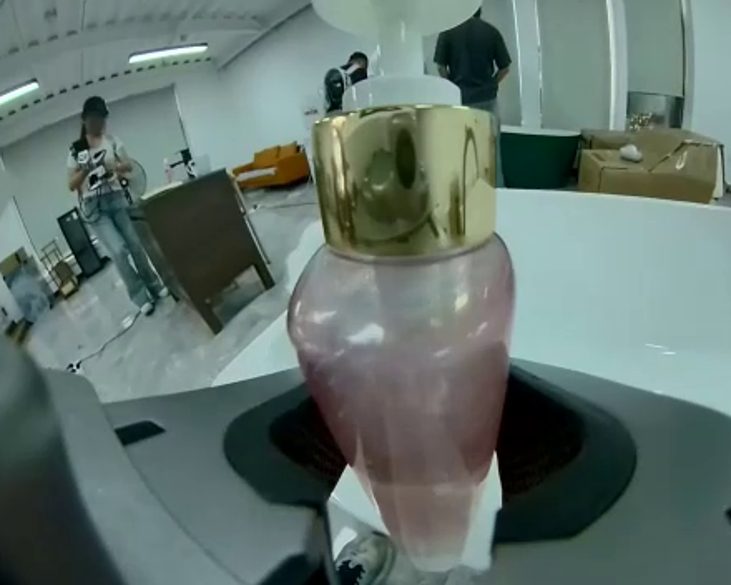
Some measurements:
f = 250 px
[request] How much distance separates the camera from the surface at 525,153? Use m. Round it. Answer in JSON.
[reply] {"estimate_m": 1.56}
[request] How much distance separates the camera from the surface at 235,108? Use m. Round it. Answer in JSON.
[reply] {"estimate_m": 4.07}
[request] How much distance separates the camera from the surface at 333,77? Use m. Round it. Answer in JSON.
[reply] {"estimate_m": 1.83}
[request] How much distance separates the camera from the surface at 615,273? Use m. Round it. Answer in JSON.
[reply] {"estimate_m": 0.32}
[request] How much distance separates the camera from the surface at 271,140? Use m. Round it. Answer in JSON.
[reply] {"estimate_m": 4.01}
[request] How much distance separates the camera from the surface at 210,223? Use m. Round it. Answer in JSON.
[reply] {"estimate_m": 1.17}
